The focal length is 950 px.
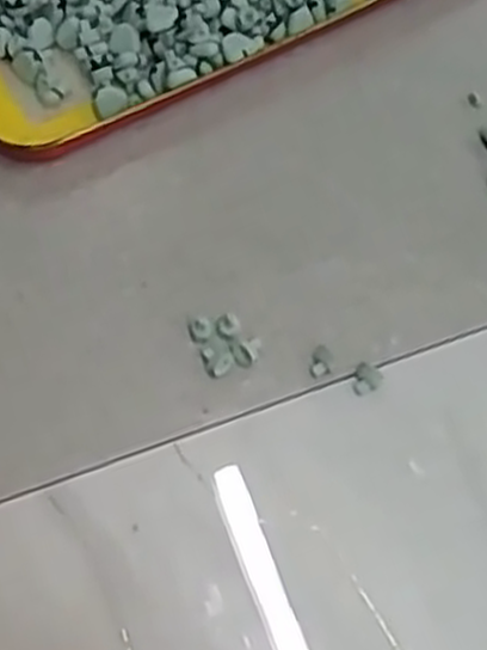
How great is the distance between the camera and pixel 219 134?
1.099 ft

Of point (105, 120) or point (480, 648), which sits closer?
point (480, 648)

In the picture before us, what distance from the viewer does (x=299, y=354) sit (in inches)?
11.96

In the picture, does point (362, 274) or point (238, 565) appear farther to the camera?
point (362, 274)

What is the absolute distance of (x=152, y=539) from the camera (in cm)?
28.1

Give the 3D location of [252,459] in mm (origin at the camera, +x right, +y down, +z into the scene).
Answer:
(2, 39, 291)

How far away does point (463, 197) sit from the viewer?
0.330 m

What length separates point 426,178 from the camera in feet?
1.090

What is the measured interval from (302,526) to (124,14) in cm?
18.8

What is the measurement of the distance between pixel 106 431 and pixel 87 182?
0.090 m

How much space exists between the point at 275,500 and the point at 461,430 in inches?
2.43

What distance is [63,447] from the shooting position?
0.287m

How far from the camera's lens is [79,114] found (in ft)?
1.056

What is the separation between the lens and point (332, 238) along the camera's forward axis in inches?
12.66

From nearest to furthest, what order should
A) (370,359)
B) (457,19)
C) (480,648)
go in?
(480,648), (370,359), (457,19)

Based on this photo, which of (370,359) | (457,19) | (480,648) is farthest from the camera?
(457,19)

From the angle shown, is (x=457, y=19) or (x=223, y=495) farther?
(x=457, y=19)

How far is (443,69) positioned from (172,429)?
6.69 inches

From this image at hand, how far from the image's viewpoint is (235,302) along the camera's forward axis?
1.005 ft

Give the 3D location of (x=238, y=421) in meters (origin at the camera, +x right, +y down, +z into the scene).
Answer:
(-0.002, 0.029, 0.296)

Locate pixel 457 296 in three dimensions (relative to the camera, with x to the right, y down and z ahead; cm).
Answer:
(6.9, -1.0, 31.5)

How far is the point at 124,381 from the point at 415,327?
94 mm

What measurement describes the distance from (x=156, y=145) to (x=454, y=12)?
13.3 cm
